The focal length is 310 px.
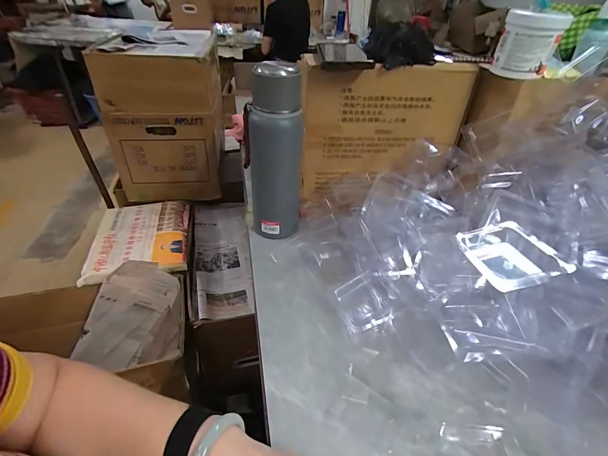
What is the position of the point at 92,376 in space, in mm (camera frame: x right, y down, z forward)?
(-204, 143, 304)

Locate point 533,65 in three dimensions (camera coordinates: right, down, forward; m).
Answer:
(0.335, -0.237, 0.457)

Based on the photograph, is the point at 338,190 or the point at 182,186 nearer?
the point at 338,190

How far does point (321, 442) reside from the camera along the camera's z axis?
31.4 cm

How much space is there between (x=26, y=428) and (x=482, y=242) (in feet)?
1.597

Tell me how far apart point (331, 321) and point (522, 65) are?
0.464m

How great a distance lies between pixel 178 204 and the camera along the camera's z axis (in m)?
1.162

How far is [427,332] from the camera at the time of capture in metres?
0.408

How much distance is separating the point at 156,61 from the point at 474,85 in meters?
0.825

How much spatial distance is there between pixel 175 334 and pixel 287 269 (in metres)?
0.804

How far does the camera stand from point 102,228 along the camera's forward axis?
102.6 cm

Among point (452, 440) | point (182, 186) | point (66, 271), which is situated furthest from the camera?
point (66, 271)

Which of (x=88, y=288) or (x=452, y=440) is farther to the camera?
(x=88, y=288)

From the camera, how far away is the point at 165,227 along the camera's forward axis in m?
1.041

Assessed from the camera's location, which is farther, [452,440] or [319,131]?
[319,131]

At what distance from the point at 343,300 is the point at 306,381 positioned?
4.87 inches

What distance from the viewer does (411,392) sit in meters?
0.359

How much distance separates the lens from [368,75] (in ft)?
1.650

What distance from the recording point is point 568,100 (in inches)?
19.13

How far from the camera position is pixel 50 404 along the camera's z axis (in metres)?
0.276

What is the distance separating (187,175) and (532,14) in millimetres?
1038

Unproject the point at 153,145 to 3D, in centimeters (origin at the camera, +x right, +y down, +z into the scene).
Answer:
(-50.9, -28.0, 106.7)

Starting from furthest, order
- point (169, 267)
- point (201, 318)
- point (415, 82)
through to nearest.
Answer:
1. point (169, 267)
2. point (201, 318)
3. point (415, 82)
